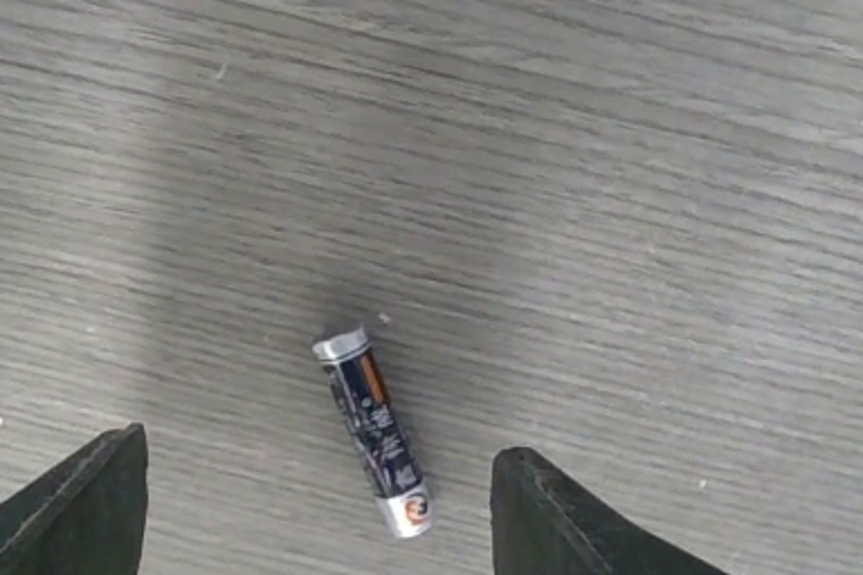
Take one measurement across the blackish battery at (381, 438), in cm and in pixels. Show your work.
True size ~ 4.2 cm
Opposite edges: (338, 335), (420, 532)
Size in pixels = sqrt((420 - 338)**2 + (532 - 335)**2) = 213 px
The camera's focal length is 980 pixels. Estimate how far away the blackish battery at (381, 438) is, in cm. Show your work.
Depth = focal length * true size / size in pixels = 980 * 4.2 / 213 = 19.3 cm
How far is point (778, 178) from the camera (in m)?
0.17
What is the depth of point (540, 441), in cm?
18.8
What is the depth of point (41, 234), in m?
0.18
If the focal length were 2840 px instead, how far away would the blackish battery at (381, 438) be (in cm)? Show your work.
Depth = focal length * true size / size in pixels = 2840 * 4.2 / 213 = 56.0 cm
